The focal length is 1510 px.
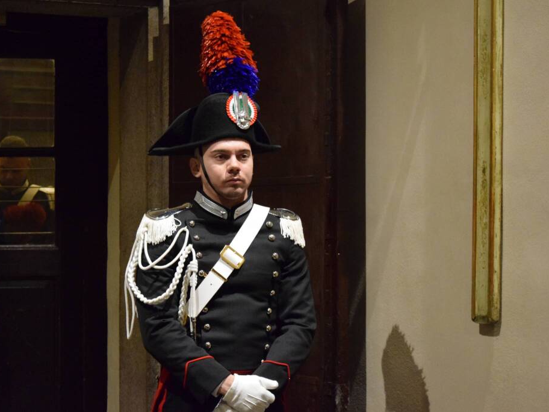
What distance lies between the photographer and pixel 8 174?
743cm

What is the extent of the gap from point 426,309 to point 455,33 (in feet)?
3.39

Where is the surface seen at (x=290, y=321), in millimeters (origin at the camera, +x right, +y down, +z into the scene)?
(46, 332, 4363)

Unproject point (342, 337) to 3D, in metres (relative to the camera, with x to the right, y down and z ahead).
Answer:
(0.27, 0.52, 5.96)

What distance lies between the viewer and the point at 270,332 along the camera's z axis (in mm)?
4316

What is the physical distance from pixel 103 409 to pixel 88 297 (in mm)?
568

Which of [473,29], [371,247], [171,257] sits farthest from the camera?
[371,247]

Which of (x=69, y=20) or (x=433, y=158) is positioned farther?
(x=69, y=20)

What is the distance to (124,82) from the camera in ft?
23.9

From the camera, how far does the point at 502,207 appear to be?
4896 millimetres

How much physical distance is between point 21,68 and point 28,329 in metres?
1.29

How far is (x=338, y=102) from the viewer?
5965 mm

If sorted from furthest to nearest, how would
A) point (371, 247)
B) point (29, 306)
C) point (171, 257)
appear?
1. point (29, 306)
2. point (371, 247)
3. point (171, 257)

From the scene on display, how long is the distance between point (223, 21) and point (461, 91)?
1259mm

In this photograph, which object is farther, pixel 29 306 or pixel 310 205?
pixel 29 306

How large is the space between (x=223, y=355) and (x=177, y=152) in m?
0.63

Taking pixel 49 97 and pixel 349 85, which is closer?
pixel 349 85

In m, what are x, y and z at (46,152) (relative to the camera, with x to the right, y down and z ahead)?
(-1.12, -0.26, 7.47)

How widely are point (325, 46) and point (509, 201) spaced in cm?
135

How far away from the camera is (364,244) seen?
6.24m

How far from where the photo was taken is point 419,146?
567 centimetres

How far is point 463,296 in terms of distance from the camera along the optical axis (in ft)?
17.3

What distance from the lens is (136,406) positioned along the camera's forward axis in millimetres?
7092
